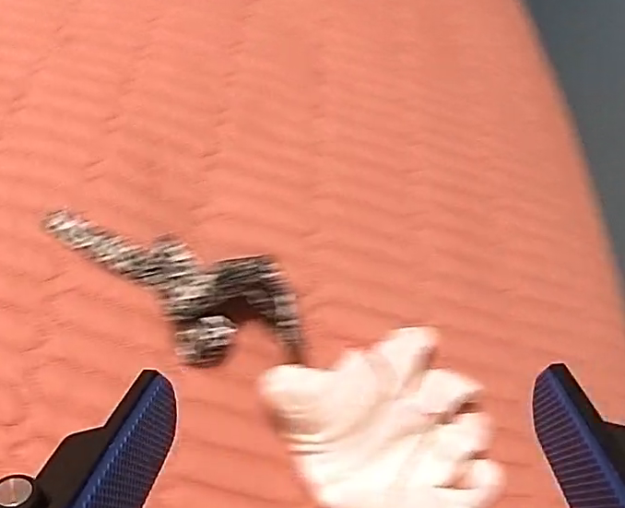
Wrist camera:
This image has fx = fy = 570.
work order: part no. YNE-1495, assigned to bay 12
Query: Distance between the quilted bedspread @ <66, 61> and the spot @ <390, 430> please
I need it in centimetres.
Result: 30.0 cm
Query: Depth of the quilted bedspread @ <66, 61> from the viewer? I need it in centimetres.
Result: 33.8 cm
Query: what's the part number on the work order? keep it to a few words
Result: YNE-1495
Query: Could you estimate how far the spot @ <390, 430> is from the camera? I need it in centimetres.
Result: 25.2 cm
Query: Going by depth from the camera, is the point at <212, 301> the nearer one relative to the point at <461, 327>?
Result: Yes
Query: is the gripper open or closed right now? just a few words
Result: it's open
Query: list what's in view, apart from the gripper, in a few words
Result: speckled black-and-white item, crumpled whitish item, coral quilted cover
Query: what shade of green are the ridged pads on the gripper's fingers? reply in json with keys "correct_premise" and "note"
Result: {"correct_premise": false, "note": "the ridged pads are blue, not green"}
